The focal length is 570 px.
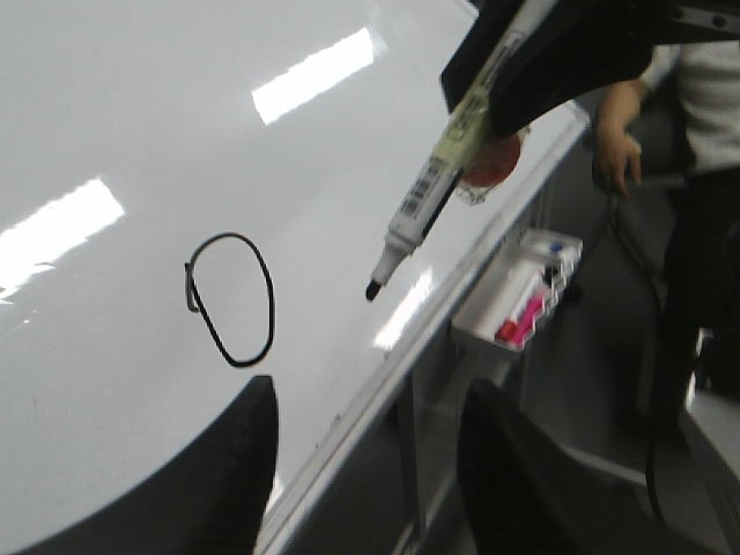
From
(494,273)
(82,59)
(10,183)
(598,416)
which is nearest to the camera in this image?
(10,183)

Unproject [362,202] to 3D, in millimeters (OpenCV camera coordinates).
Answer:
(-7, -43, 470)

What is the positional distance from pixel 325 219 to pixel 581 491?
37.5 centimetres

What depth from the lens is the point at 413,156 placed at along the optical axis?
534mm

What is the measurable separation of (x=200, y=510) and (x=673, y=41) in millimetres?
223

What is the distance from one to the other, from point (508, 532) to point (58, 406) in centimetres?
27.0

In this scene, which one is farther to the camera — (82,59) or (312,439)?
(82,59)

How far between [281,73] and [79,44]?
0.157 m

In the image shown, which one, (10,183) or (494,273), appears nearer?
(10,183)

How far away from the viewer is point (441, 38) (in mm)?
665

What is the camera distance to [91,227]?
338 mm

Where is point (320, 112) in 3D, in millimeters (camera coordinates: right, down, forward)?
(-43, -122, 493)

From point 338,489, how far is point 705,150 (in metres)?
1.284

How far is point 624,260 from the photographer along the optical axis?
1.433 metres

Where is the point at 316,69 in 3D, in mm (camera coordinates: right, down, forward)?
(-49, -166, 516)

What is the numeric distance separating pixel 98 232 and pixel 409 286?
0.227 metres

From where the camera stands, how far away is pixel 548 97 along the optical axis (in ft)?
0.676

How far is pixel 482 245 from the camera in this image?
527 millimetres

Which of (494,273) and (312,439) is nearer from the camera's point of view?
(312,439)

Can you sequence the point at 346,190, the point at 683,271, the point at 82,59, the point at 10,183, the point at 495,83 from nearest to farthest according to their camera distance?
the point at 495,83 → the point at 10,183 → the point at 82,59 → the point at 346,190 → the point at 683,271

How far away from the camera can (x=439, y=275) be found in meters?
0.478

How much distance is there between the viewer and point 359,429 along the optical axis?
1.178ft

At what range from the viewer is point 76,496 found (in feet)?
0.892
